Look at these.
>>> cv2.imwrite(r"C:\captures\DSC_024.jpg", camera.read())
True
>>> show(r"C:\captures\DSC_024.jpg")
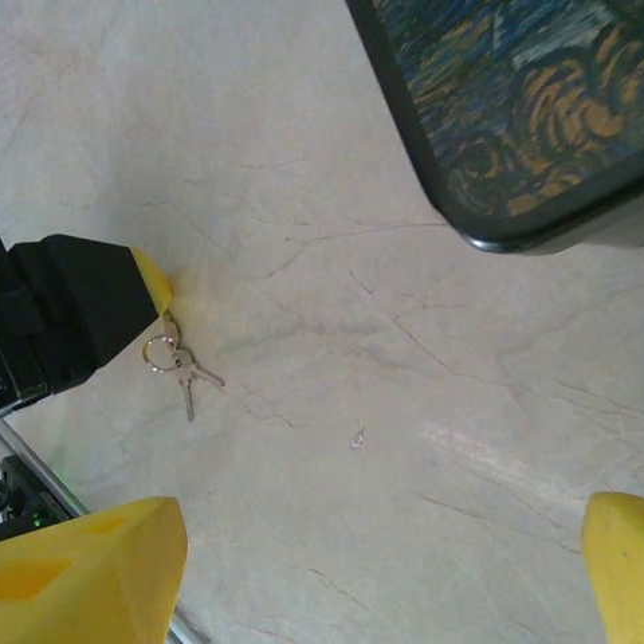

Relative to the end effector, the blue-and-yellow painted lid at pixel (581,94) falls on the right.
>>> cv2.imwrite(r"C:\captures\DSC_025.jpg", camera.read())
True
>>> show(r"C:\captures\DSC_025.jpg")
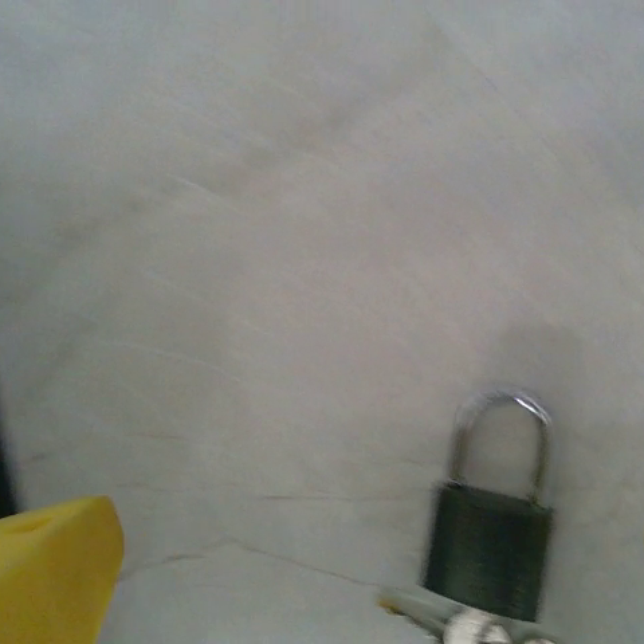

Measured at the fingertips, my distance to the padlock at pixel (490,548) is 0.054 m.
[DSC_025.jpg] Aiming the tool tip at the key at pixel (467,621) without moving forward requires 0.025 m to the right and 0.069 m down.
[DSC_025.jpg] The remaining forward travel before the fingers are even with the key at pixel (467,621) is 0.029 m.
